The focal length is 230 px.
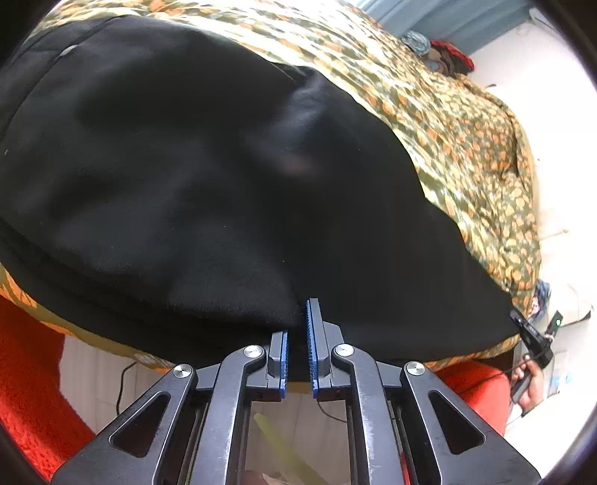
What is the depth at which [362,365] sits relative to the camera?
0.067 metres

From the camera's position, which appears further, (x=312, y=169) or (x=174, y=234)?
(x=312, y=169)

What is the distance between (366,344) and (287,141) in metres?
0.147

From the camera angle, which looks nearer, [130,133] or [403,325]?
[130,133]

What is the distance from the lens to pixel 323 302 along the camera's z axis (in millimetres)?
132

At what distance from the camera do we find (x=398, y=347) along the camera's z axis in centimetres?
16.0

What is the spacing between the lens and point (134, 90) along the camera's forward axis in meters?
0.083

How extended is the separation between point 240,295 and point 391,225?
13.8cm

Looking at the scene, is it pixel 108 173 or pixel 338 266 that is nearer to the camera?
pixel 108 173

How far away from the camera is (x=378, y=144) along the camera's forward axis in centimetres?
19.0

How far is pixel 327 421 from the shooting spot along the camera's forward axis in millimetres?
606

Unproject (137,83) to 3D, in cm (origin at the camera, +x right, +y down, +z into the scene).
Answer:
(-8.9, -9.3, 8.3)

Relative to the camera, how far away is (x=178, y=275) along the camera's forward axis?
0.092 metres

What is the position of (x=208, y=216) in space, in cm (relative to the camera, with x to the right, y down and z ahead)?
(-4.3, -1.5, 10.8)

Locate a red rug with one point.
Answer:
(25, 366)

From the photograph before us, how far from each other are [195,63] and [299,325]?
0.175m

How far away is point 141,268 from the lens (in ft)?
0.266

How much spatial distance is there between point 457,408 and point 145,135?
0.579 feet
